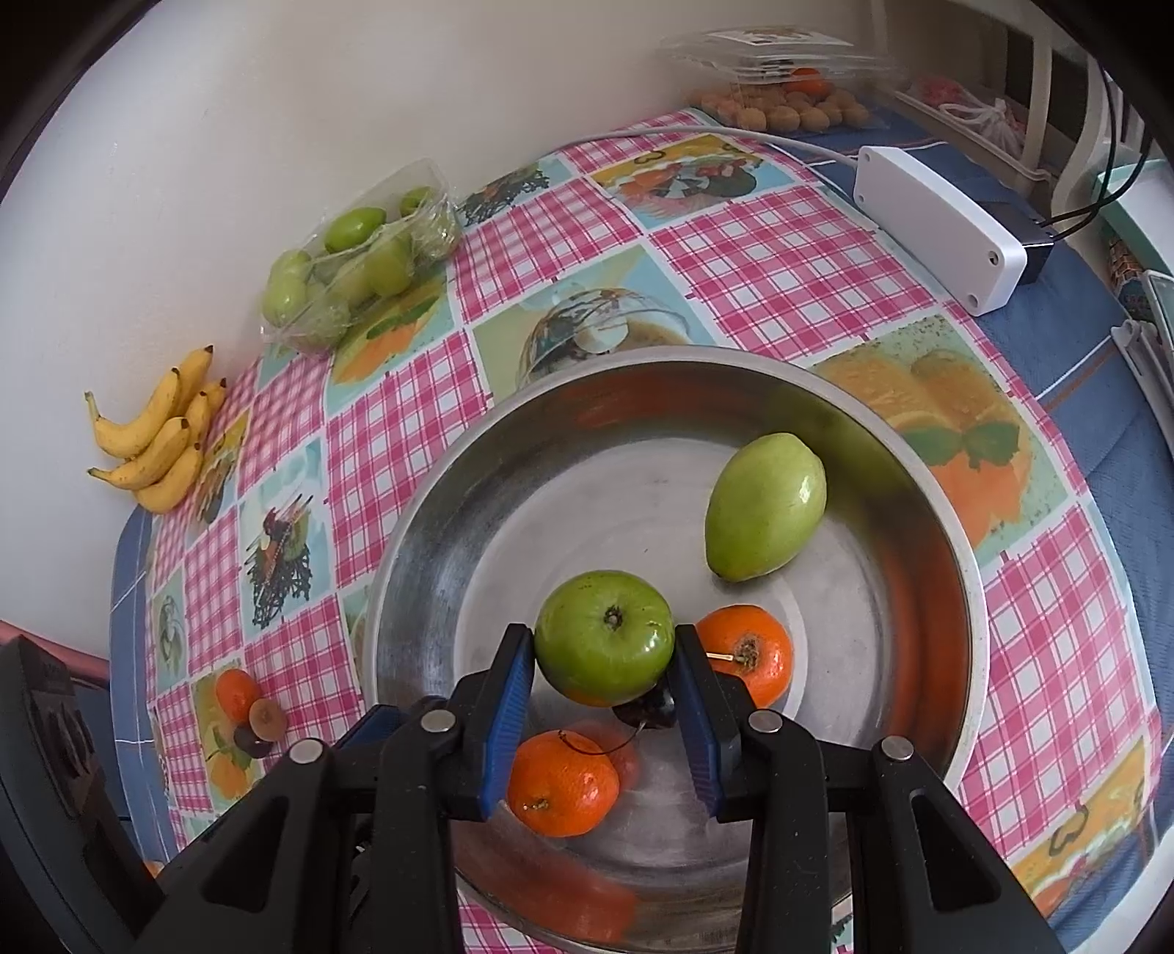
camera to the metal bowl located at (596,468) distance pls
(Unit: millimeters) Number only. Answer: 195
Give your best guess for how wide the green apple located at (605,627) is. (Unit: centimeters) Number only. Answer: 3.4
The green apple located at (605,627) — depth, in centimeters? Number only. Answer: 10.1
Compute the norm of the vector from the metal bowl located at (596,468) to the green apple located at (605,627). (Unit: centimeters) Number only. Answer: 10.5
